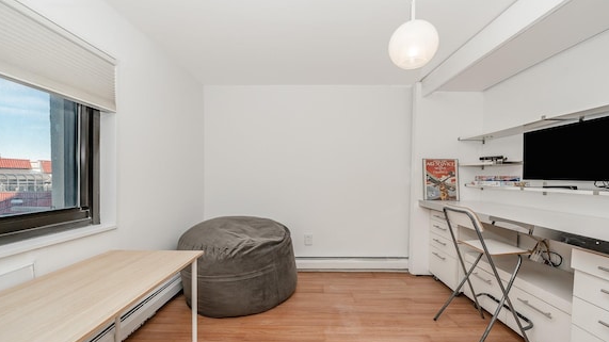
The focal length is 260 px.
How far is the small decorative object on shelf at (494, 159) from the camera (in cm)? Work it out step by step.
Opposite edges: (478, 159), (507, 159)
Actual span ≈ 29.5 cm
Span in the image = 507 − 478 = 29 px
Depth = focal length × actual span / span in the image = 260 × 29.5 / 29 = 264.5 cm
